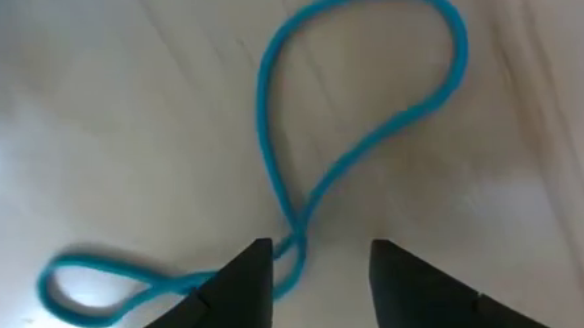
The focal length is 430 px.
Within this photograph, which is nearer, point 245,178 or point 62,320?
point 245,178

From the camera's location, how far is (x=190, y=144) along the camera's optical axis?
0.343ft

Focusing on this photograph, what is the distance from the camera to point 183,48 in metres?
0.095

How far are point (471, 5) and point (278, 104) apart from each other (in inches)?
1.80

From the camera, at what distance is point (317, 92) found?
0.099 meters

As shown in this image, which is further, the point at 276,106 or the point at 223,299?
the point at 276,106

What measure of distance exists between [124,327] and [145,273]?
0.078ft

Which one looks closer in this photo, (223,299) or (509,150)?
(223,299)

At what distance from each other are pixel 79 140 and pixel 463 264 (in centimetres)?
10.6

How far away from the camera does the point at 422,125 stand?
0.332ft

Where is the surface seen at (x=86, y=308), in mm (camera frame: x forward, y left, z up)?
(128, 64, -45)

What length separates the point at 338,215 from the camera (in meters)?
0.112

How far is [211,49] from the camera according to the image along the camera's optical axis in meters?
0.095

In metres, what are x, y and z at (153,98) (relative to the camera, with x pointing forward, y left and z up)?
(0.100, 0.032, 0.015)

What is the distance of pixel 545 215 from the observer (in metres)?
0.110

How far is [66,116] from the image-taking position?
10.3 cm
